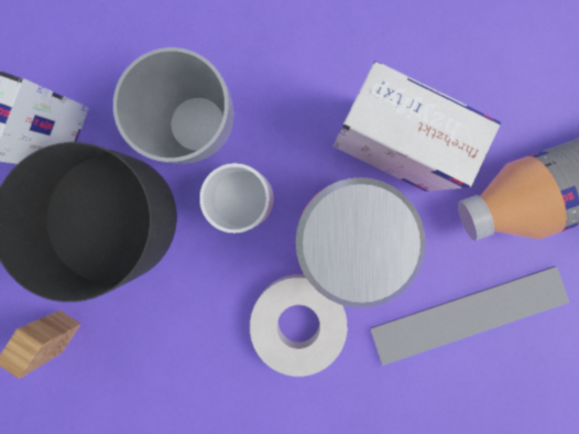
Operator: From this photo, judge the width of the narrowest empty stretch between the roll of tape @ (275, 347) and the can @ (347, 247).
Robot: approx. 0.4 cm
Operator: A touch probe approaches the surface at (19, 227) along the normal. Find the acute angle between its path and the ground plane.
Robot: approx. 1°
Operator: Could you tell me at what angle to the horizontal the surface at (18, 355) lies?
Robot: approx. 0°
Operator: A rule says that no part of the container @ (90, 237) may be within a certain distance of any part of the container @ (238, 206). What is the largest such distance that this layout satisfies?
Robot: approx. 2.8 cm
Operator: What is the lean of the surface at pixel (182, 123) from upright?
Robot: approx. 90°
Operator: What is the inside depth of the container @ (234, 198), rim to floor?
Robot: approx. 4.5 cm
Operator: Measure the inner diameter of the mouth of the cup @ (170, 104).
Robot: approx. 6.7 cm
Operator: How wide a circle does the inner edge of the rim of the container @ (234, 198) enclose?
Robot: approx. 4.2 cm
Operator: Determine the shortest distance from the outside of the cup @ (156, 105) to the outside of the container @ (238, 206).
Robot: approx. 1.0 cm
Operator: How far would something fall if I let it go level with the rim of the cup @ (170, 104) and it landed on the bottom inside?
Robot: approx. 8.2 cm
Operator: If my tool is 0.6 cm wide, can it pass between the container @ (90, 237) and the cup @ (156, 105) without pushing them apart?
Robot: yes
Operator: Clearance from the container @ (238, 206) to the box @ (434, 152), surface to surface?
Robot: approx. 5.7 cm
